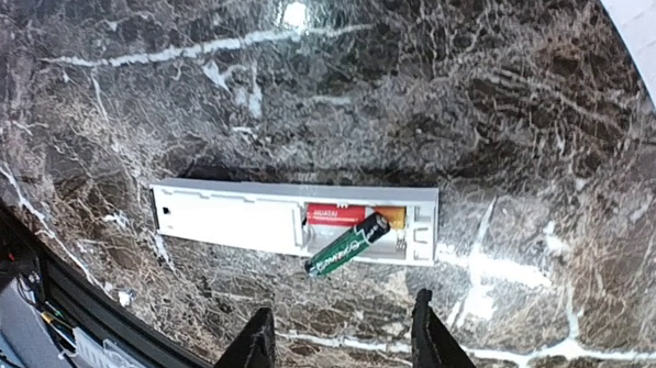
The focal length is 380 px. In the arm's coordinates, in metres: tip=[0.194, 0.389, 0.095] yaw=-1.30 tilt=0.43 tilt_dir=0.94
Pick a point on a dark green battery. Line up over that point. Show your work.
Dark green battery: at (363, 235)
Spot straight below the gripper: (384, 239)
Gap right in the picture ~ -0.006 m
Gap up in the picture ~ 0.005 m
Picture right, in the arm's axes = (cos(yaw), sin(yaw)) = (cos(-1.30), sin(-1.30)) = (0.267, -0.964)
Picture up, in the arm's axes = (-sin(yaw), cos(yaw)) = (0.964, 0.267)
Move = gap right * picture right + gap up * picture up = -0.006 * (0.267, -0.964) + 0.005 * (0.964, 0.267) = (0.003, 0.007) m
New position = tip + move = (0.194, 0.389) + (0.003, 0.007) = (0.197, 0.396) m
Length of the move = sqrt(0.003**2 + 0.007**2) = 0.008 m
Already lined up (within 0.02 m)? 0.008 < 0.02, so yes
